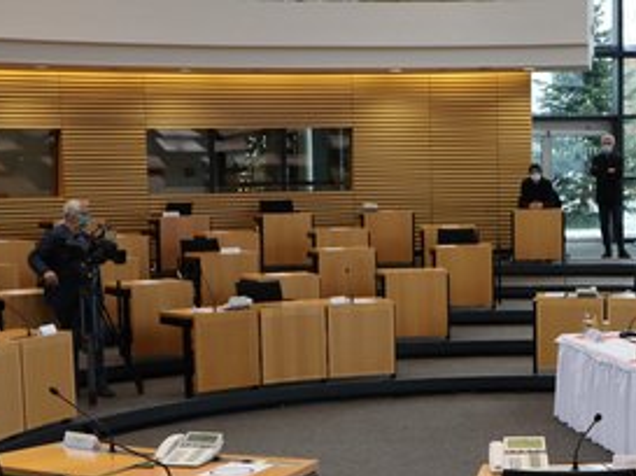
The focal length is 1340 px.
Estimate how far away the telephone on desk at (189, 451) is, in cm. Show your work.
Opposite edges: (154, 450), (222, 449)
Real size ~ 33.1 cm
Apparent size = sqrt((222 - 154)**2 + (450 - 449)**2) = 68 px
Depth = focal length * real size / apparent size = 1340 * 33.1 / 68 = 652.3 cm
